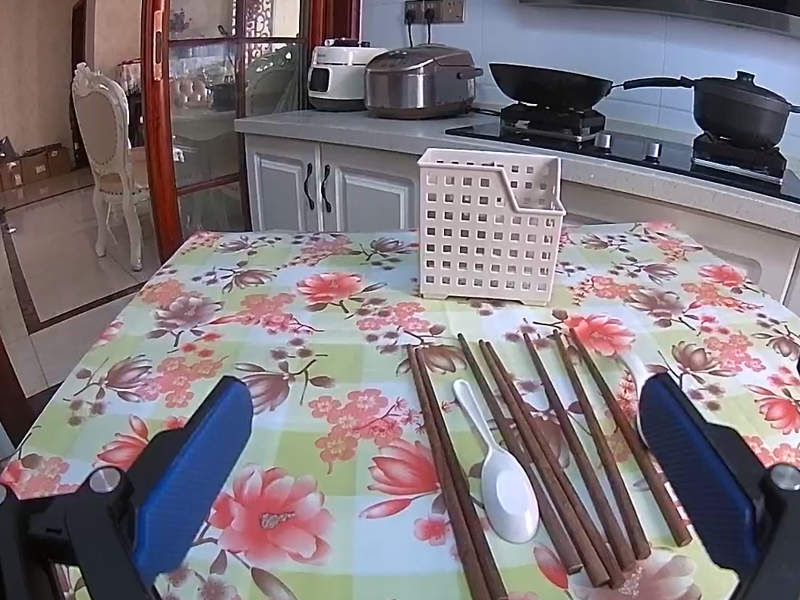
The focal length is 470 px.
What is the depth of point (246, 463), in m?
0.27
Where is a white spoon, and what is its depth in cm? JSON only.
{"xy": [508, 498], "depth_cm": 24.6}
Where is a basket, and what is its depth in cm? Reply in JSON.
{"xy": [492, 210], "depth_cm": 45.8}
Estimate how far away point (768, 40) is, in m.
0.97
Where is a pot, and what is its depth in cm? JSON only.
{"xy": [736, 111], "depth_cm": 78.9}
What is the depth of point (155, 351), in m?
0.38
